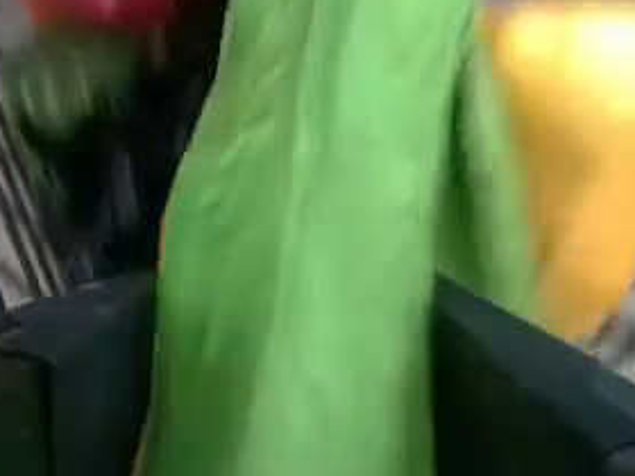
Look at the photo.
Operator: the camera and pixel x=379, y=207 more than 19 centimetres apart?
Robot: no
Operator: farther from camera: pixel x=26, y=429 or the long green beans located at x=318, y=243?
Robot: the long green beans located at x=318, y=243
Operator: Tell me the distance from the viewpoint to pixel x=119, y=384. Roughly is fine. Say it as you would aloud.
Robot: nine centimetres
